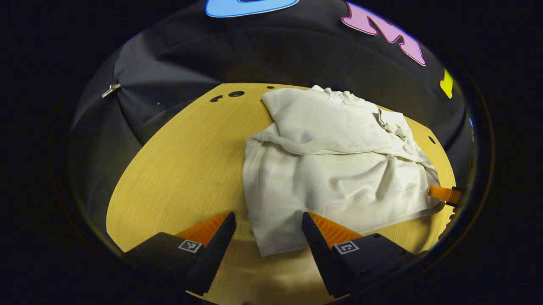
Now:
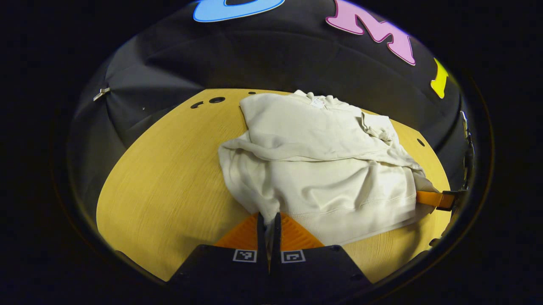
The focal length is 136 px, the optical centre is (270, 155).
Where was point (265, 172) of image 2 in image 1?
[294, 165]
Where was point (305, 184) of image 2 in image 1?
[332, 175]
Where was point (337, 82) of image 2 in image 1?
[352, 79]
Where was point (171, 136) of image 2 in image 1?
[194, 129]
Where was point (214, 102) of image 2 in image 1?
[233, 96]
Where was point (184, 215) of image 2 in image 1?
[214, 206]
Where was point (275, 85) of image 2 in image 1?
[292, 80]
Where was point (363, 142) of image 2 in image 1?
[382, 137]
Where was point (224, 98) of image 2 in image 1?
[243, 92]
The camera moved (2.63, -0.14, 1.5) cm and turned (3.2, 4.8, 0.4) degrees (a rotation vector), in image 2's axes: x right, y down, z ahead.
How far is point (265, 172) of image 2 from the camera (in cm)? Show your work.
In image 1: (294, 165)
Lens distortion: small
With the camera's turn undone = (294, 165) rotated by (-3.2, -4.8, -0.4) degrees = (283, 172)
Parallax in x = 283 - 265 = 18 px
Pixels from centre = 283 - 270 = 13 px
Depth = (focal length * move right - pixels from centre * move ahead) / parallax = (136 * 2.63 - 13 * 1.5) / 18 = (357.68 - 19.5) / 18 = 338.18 / 18 = 18.8 cm
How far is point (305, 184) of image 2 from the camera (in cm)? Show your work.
In image 1: (332, 175)
Lens distortion: too large to triangulate
Depth by eye ≈ 17.1 cm
